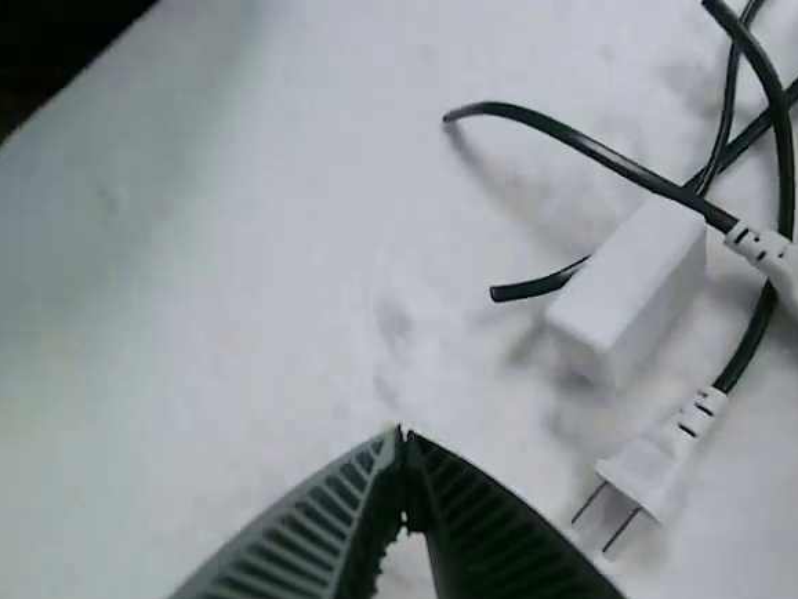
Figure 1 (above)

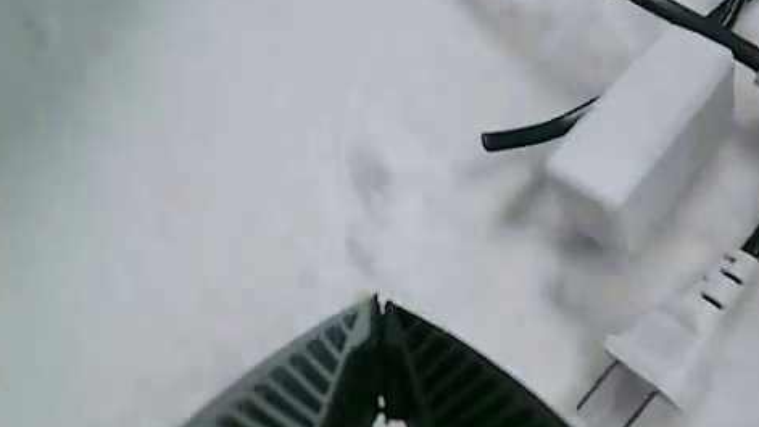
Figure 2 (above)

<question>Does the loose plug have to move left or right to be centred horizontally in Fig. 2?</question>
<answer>Left</answer>
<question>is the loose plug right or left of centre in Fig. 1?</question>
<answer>Right</answer>
